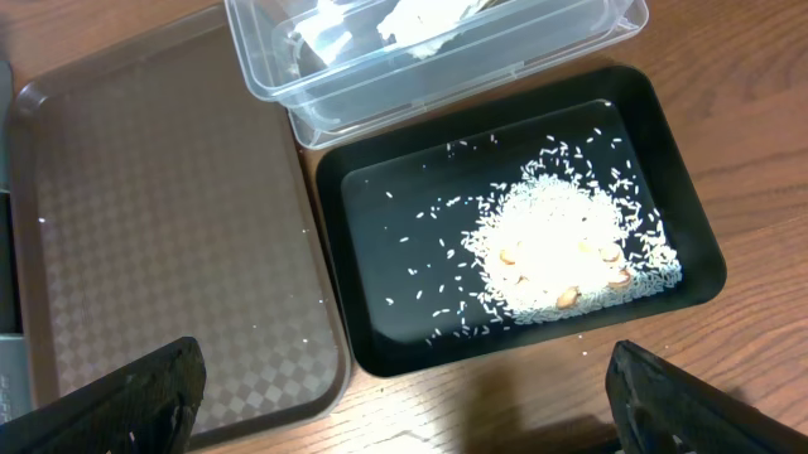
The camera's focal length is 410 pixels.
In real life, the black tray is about 28.3 cm long.
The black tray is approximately 19.7 cm in width.
